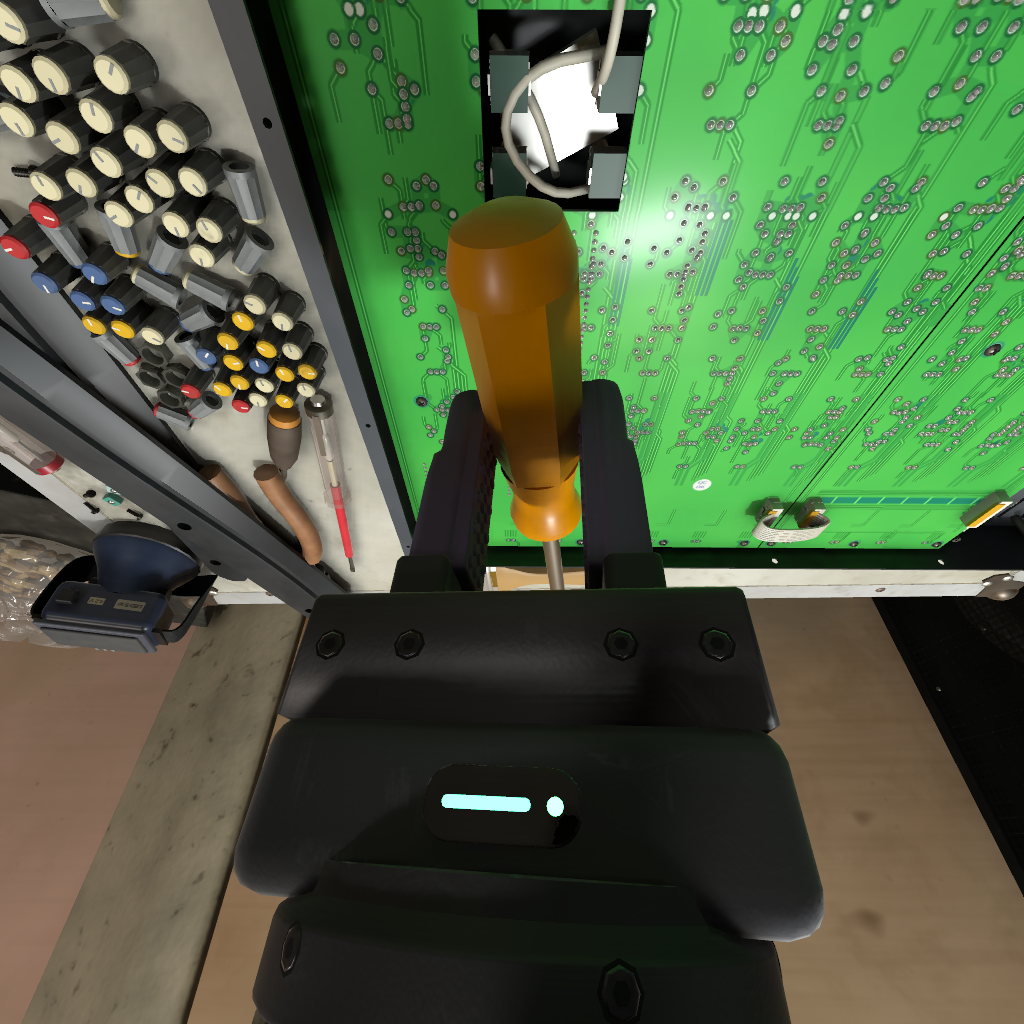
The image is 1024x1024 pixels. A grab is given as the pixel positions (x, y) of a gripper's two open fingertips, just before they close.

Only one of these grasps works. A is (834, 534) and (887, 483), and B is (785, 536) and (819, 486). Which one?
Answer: B

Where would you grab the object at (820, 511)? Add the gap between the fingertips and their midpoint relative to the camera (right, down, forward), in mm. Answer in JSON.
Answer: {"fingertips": [[712, 517], [856, 512]], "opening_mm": 79, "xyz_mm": [153, 2, 258]}

